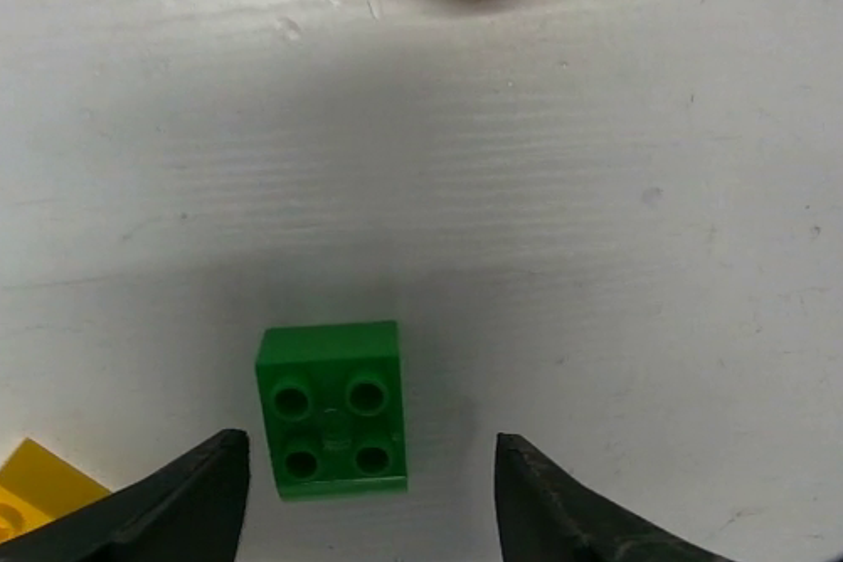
forward distance from the gripper tips along the gripper's axis to the green lego at 328,379 = 8 mm
TCP lateral offset to the green lego at 328,379 = left by 9 mm
required lateral move for the yellow brick at 37,488 = left
